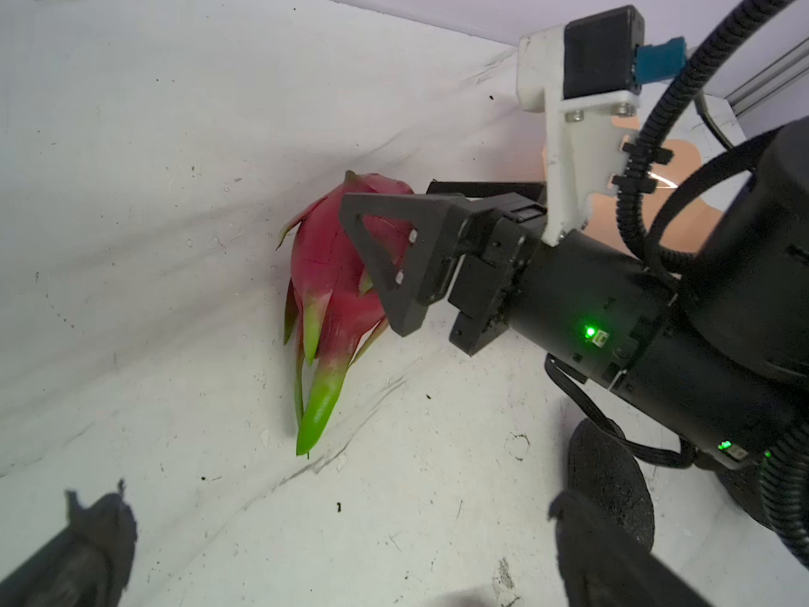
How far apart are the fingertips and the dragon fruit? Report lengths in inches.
6.4 inches
